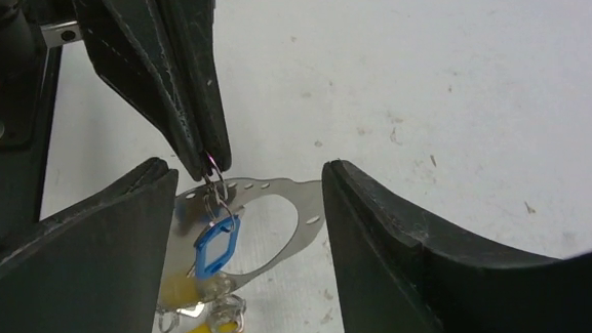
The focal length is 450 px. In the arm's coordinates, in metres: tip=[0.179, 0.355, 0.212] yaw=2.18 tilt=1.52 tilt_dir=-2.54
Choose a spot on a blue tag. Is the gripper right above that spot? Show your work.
Blue tag: at (225, 229)
Where the gripper would land: (238, 222)
Gap right in the image: about -0.006 m
Gap up in the image: about -0.001 m
Image right, in the arm's axes = (cos(yaw), sin(yaw)) = (cos(2.18), sin(2.18)) = (-0.572, 0.820)
Image up, in the arm's axes = (-sin(yaw), cos(yaw)) = (-0.820, -0.572)
Move = gap right * image right + gap up * image up = -0.006 * (-0.572, 0.820) + (-0.001) * (-0.820, -0.572) = (0.004, -0.004) m
Target = tip + move = (0.179, 0.355) + (0.004, -0.004) = (0.183, 0.351) m
Length of the move = sqrt(0.004^2 + (-0.004)^2) = 0.006 m
Lined up (within 0.02 m)? 0.006 < 0.02, so yes
